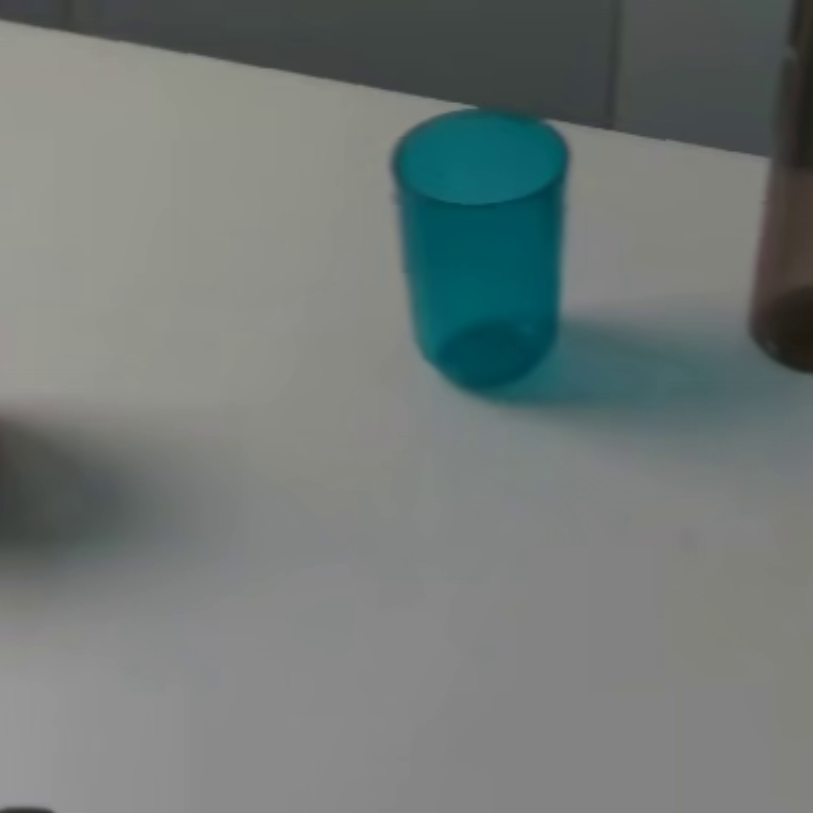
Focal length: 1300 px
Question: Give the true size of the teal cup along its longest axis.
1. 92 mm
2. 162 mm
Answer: 1

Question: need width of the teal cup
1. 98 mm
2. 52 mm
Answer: 2

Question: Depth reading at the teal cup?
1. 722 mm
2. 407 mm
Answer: 2

